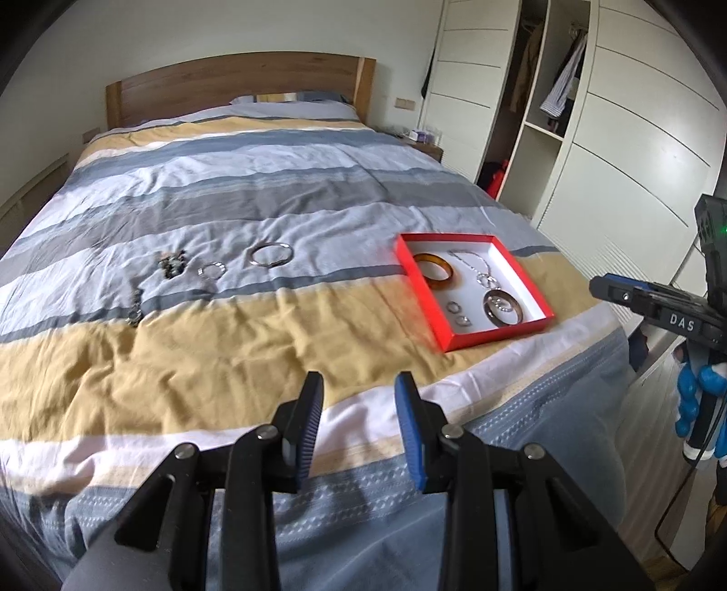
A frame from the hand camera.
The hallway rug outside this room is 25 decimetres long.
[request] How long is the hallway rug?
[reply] 25 decimetres
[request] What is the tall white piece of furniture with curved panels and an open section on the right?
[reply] A wardrobe
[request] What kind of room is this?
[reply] Bedroom
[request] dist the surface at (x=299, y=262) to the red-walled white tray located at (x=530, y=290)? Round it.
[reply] I get 38cm.
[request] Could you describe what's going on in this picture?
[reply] A large bed with a striped blue, yellow, grey and white cover fills most of the view, with a few pieces of jewellery lying loose on it and more in a red-sided box. Black gripper jaws reach in from the bottom, and another gripper marked DAS is at the right, held by a hand in a blue and white glove. Behind the bed's right side is a white wardrobe with clothes inside.
